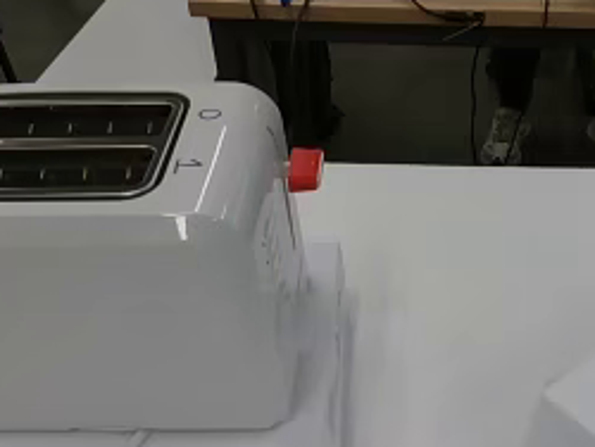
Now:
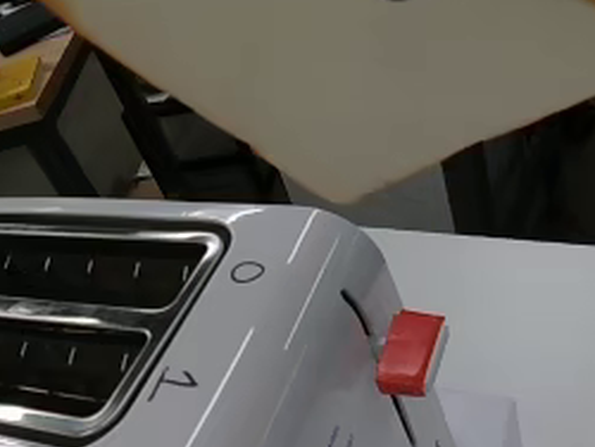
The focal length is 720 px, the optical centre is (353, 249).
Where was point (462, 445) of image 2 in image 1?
[315, 267]
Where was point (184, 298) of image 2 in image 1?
[169, 130]
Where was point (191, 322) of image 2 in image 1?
[182, 139]
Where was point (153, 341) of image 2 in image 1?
[159, 150]
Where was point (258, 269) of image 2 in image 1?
[216, 112]
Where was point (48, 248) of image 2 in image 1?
[36, 115]
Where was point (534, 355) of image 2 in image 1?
[346, 230]
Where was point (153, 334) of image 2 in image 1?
[156, 147]
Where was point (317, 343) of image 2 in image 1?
[261, 150]
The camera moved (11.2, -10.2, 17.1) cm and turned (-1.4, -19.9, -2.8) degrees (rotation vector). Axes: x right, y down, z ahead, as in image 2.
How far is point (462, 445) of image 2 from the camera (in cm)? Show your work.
Match in image 1: (315, 267)
Lens distortion: small
Without the rotation = (315, 267) rotated by (1.4, 19.9, 2.8) degrees = (571, 254)
Parallax in y = 254 - 445 = -191 px
Pixels from centre = 254 - 249 = 5 px
Depth = (focal length · move down - pixels from centre · move ahead) / parallax = (720 · (-10.2) - 5 · 17.1) / (-191) = (-7344 - 85.5) / (-191) = -7429.5 / (-191) = 38.9 cm
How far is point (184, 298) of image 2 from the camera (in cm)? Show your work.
Match in image 1: (169, 130)
Lens distortion: small
Without the rotation = (169, 130) rotated by (1.4, 19.9, 2.8) degrees = (429, 112)
Parallax in x = 429 - 184 = 245 px
Pixels from centre = 429 - 353 = 76 px
Depth = (focal length · move right - pixels from centre · move ahead) / parallax = (720 · 11.2 - 76 · 17.1) / 245 = (8064 - 1299.6) / 245 = 6764.4 / 245 = 27.6 cm
